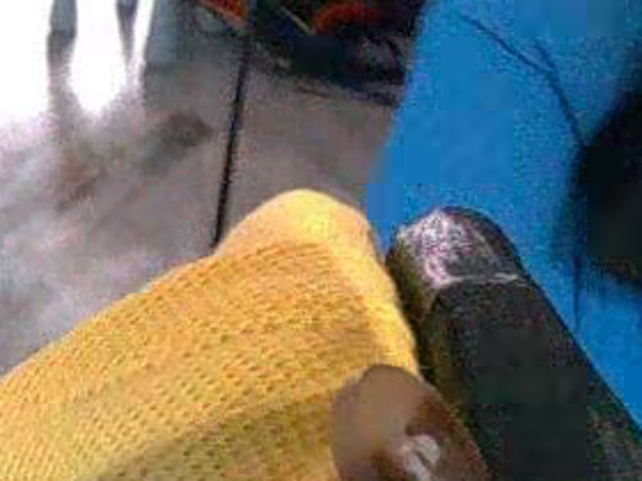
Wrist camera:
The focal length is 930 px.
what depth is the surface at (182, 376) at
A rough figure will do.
71 millimeters
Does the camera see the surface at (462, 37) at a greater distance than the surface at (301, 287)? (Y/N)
Y
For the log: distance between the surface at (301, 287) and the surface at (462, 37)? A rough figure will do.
701 millimeters
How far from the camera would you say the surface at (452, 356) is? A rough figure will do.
70 millimeters
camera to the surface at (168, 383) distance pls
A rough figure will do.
71 millimeters
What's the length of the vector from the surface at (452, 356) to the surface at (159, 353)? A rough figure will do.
23 millimeters
